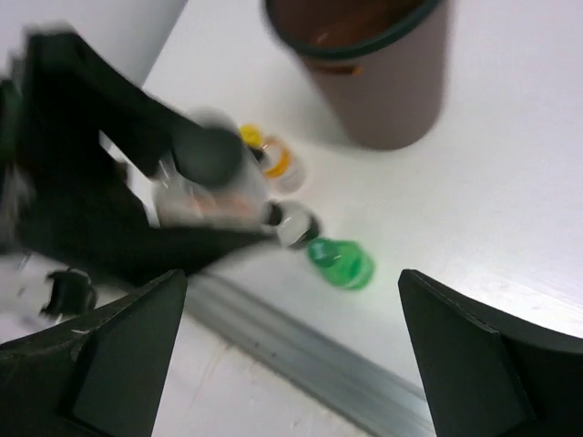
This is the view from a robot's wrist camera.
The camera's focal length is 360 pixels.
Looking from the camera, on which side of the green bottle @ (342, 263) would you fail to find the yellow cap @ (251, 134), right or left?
right

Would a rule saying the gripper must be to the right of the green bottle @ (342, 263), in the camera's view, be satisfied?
no

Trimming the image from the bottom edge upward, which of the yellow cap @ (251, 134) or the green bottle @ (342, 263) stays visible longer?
the yellow cap

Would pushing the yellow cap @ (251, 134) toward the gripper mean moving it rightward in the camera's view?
yes

